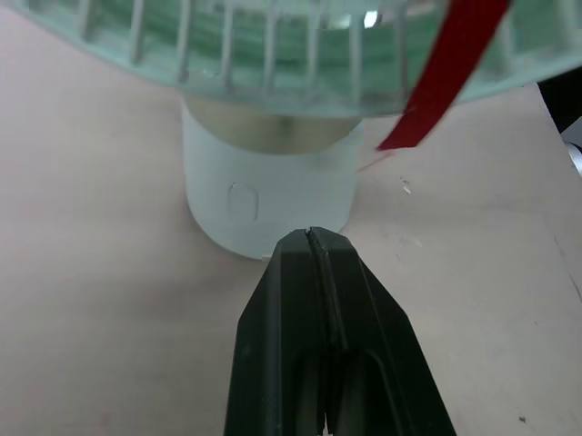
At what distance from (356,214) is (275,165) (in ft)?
0.218

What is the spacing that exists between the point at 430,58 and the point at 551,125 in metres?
0.212

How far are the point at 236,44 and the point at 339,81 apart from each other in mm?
24

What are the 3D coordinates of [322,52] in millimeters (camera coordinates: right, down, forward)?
(7, -36, 78)

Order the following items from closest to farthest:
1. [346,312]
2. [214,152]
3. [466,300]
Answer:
[346,312]
[214,152]
[466,300]

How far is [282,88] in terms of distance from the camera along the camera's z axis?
7.7 centimetres

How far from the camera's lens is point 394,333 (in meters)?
0.061

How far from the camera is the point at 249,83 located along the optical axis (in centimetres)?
7.7

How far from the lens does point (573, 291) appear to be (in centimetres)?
15.8

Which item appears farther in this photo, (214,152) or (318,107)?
(214,152)

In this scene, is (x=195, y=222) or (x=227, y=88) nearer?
(x=227, y=88)

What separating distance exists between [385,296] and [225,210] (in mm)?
81

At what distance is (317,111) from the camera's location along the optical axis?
0.253 feet

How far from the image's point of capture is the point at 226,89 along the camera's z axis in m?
0.077

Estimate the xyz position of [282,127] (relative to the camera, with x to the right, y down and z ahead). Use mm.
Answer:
(-2, -27, 106)

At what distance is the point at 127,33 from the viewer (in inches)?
2.92

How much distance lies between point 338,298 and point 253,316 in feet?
0.053

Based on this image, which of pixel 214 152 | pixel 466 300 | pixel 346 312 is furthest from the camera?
pixel 466 300

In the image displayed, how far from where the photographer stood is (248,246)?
0.146 m

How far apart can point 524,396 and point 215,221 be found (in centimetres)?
13.6

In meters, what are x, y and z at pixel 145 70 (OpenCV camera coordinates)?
(-0.031, -0.031, 0.075)

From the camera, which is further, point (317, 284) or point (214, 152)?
point (214, 152)

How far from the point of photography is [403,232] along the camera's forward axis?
0.164m
